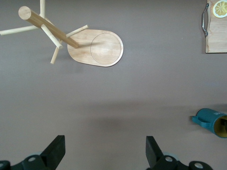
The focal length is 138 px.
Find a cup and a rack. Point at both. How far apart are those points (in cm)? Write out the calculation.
Cup: at (211, 121), depth ≈ 45.6 cm
Rack: at (96, 47), depth ≈ 53.2 cm
Gap in the image plane ≈ 47.6 cm
Depth gap = 53.2 − 45.6 = 7.6 cm
Distance = √(gap in the image plane² + depth gap²) = √(47.6² + 7.6²) = 48.2 cm
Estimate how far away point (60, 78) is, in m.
0.56
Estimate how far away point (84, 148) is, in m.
0.58
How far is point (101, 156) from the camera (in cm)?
57.8
